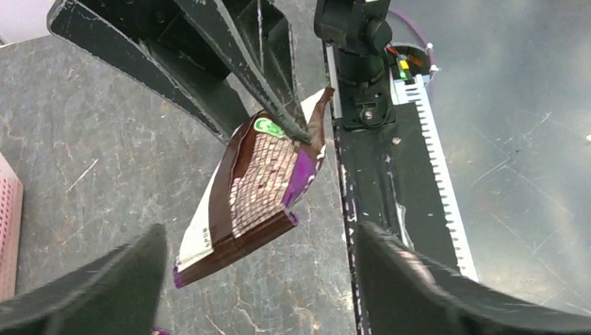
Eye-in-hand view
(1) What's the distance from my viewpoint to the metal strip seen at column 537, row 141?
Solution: Approximately 20.4 in.
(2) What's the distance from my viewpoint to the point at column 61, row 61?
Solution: Approximately 30.2 in.
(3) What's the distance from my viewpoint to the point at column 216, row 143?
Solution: Approximately 23.5 in.
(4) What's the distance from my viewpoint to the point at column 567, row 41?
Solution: Approximately 23.4 in.
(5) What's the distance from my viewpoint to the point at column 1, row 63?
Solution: Approximately 31.5 in.
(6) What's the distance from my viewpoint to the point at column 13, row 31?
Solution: Approximately 33.4 in.
